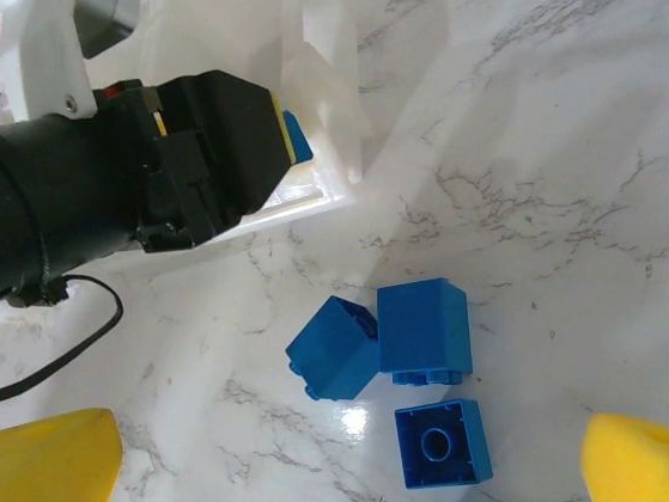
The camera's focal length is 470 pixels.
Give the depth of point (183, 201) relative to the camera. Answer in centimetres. Estimated at 17.1 centimetres.
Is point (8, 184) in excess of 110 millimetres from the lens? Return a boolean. true
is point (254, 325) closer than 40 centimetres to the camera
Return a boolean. true
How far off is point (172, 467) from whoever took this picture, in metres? Its depth is about 0.301 metres.
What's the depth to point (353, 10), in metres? 0.325 metres or so.
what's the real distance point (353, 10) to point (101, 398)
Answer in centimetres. It comes to 34.4 centimetres.
